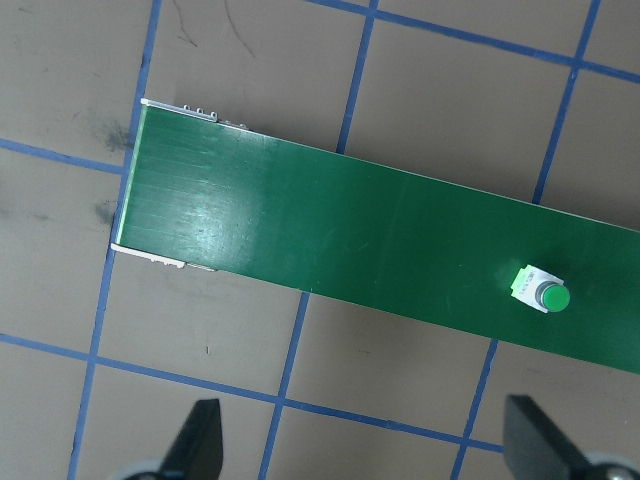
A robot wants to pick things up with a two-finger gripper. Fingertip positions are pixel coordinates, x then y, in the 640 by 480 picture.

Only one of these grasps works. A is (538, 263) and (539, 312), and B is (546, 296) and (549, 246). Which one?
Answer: A

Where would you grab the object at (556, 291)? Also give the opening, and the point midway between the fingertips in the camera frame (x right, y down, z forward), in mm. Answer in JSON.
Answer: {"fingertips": [[526, 327], [555, 250]], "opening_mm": 81, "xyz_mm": [212, 51, 456]}

